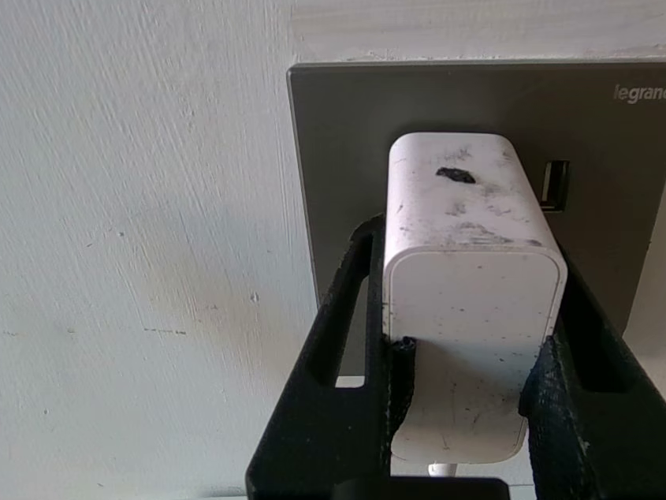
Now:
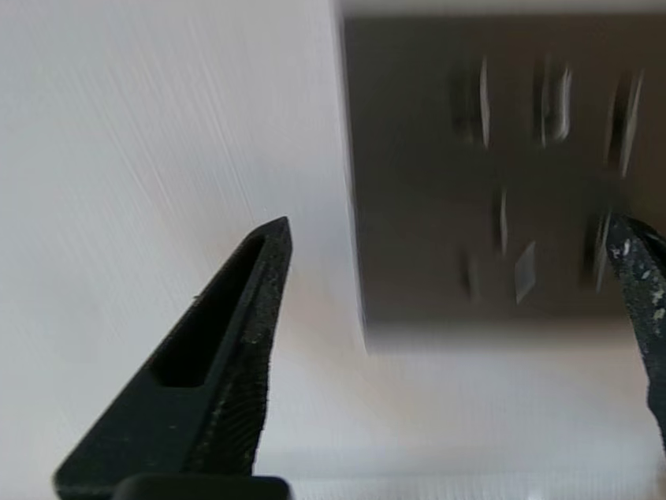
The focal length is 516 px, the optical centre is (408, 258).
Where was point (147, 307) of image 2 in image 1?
[119, 372]
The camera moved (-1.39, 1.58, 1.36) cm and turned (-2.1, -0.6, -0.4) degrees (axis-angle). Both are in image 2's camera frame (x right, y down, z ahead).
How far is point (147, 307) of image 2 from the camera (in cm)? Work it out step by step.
Same point in image 1: (119, 372)
Lens distortion: small
Corrected for the turn = (119, 372) rotated by (2.1, 0.6, 0.4) degrees = (127, 350)
Shift in y = 350 − 307 = 43 px
Pixels from centre = 350 − 258 = 92 px
Depth = (focal length × move down − pixels from centre × move ahead) ÷ shift = (516 × 1.58 − 92 × 1.36) ÷ 43 = (815.28 − 125.12) ÷ 43 = 690.16 ÷ 43 = 16.1 cm
